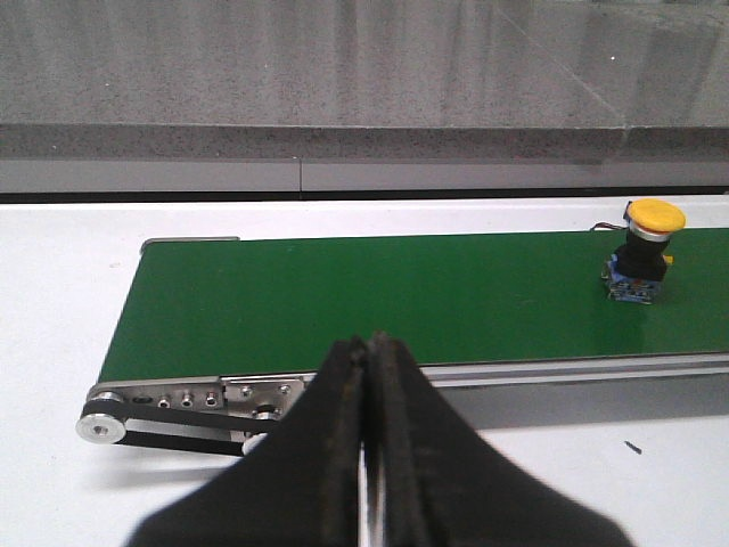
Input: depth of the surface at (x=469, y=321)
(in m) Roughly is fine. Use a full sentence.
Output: The camera is separated from the surface at (x=469, y=321) by 0.41 metres.
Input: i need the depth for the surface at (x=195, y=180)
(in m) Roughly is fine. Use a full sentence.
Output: The surface at (x=195, y=180) is at a depth of 0.64 metres.
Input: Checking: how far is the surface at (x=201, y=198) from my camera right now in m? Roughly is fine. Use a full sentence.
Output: From the lens, the surface at (x=201, y=198) is about 0.65 metres away.
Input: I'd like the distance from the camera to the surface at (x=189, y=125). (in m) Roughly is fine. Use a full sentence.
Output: Relative to the camera, the surface at (x=189, y=125) sits at a depth of 0.59 metres.
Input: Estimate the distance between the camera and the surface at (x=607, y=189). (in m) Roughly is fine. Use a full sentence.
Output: The camera is separated from the surface at (x=607, y=189) by 0.71 metres.
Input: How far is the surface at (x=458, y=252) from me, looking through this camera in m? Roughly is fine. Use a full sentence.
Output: The distance from the camera to the surface at (x=458, y=252) is 0.48 metres.
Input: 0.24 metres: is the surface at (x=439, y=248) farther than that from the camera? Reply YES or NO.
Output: YES
